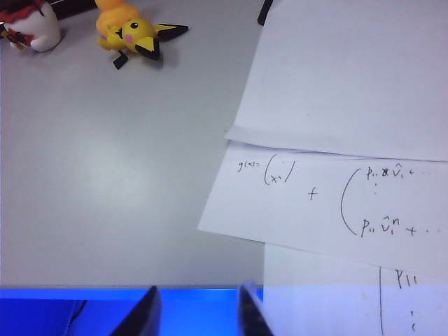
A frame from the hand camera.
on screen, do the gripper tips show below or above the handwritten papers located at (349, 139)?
below
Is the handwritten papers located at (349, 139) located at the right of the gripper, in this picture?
yes
